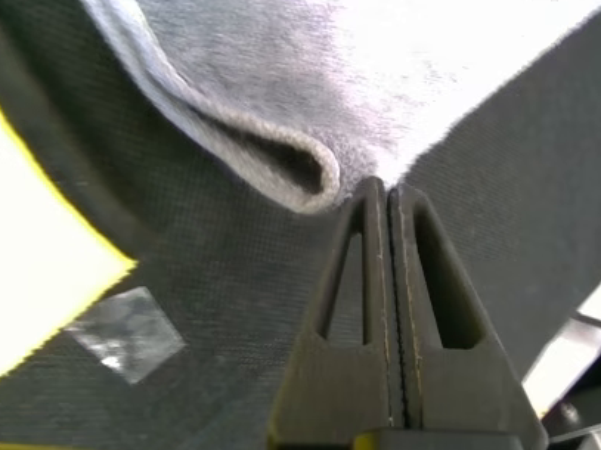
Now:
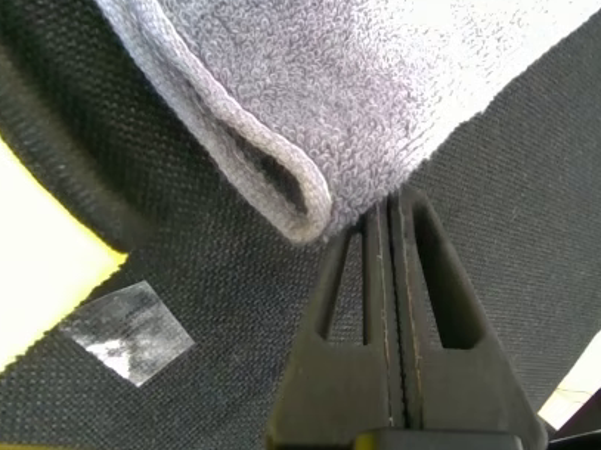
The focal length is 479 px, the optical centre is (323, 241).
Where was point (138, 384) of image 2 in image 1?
[133, 381]
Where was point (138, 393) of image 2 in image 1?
[132, 390]
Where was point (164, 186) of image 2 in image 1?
[162, 203]
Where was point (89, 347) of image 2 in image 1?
[92, 346]
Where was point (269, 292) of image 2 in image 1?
[252, 300]
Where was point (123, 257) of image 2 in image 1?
[133, 263]
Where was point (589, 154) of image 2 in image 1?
[537, 181]
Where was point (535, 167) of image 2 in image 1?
[488, 192]
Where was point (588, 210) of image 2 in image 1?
[537, 231]
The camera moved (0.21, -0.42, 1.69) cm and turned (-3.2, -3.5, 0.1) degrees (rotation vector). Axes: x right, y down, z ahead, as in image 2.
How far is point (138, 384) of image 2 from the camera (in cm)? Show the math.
In image 1: (133, 381)
Lens distortion: small
Without the rotation = (133, 381) rotated by (3.2, 3.5, -0.1) degrees = (169, 350)
Parallax in y = 350 - 384 = -34 px
Pixels from centre = 350 - 241 = 109 px
Depth = (focal length * move down - pixels from centre * move ahead) / parallax = (479 * (-0.42) - 109 * 1.69) / (-34) = (-201.18 - 184.21) / (-34) = -385.39 / (-34) = 11.3 cm
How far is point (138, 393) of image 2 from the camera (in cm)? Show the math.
In image 1: (132, 390)
Lens distortion: small
Without the rotation = (132, 390) rotated by (3.2, 3.5, -0.1) degrees = (168, 359)
Parallax in y = 359 - 393 = -34 px
Pixels from centre = 359 - 241 = 118 px
Depth = (focal length * move down - pixels from centre * move ahead) / parallax = (479 * (-0.42) - 118 * 1.69) / (-34) = (-201.18 - 199.42) / (-34) = -400.6 / (-34) = 11.8 cm
